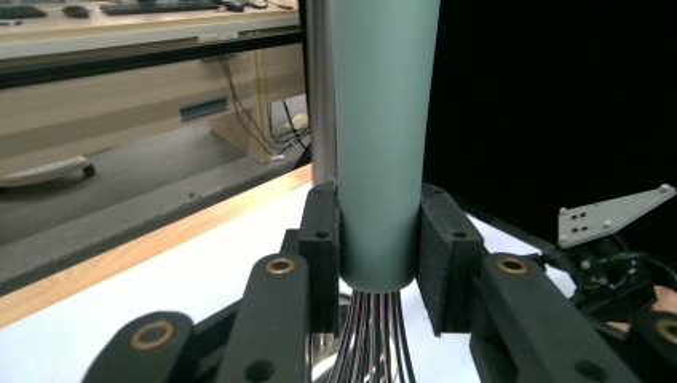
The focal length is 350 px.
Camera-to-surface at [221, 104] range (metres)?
Roughly 1.568 m
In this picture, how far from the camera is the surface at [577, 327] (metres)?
Roughly 0.054 m
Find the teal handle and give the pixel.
[380, 144]
